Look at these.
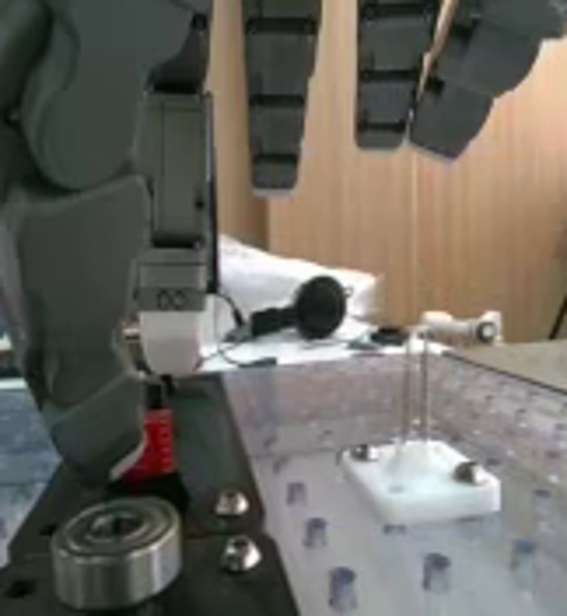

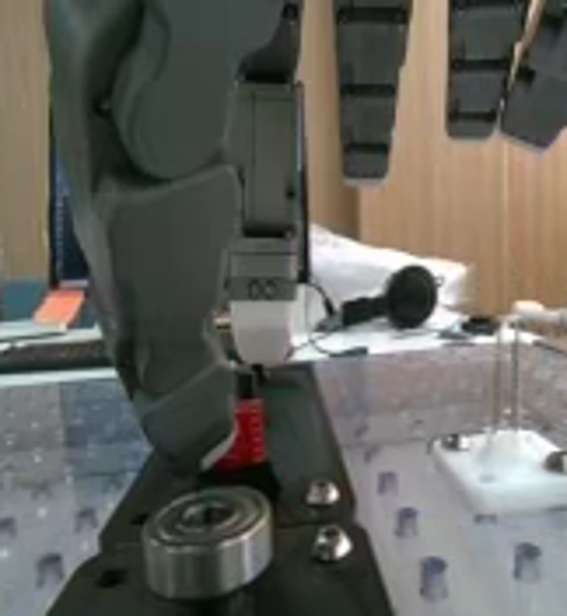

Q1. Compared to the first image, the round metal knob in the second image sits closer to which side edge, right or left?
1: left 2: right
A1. 2: right

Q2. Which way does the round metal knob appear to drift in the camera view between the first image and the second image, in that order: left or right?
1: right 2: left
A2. 1: right

